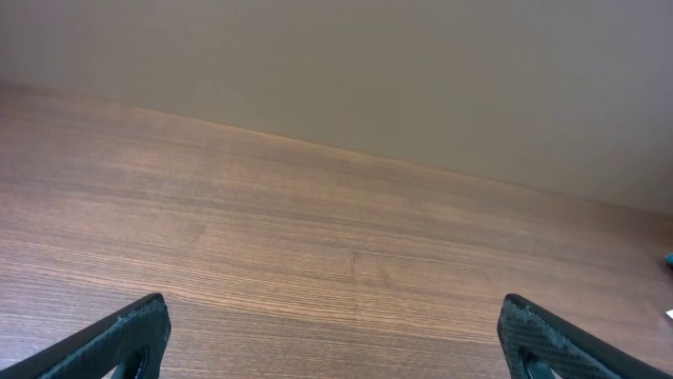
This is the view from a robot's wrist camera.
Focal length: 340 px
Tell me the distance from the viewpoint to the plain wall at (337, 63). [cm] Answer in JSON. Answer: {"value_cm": 54.2}
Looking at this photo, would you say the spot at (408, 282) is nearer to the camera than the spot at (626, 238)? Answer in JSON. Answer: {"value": true}
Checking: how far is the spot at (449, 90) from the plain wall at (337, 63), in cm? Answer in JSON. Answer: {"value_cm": 19.3}
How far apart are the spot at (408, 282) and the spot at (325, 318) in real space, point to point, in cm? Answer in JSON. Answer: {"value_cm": 10.8}
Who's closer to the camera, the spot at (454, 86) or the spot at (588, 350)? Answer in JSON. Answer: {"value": "spot at (588, 350)"}
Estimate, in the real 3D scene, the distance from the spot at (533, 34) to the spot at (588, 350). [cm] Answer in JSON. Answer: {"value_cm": 59.5}
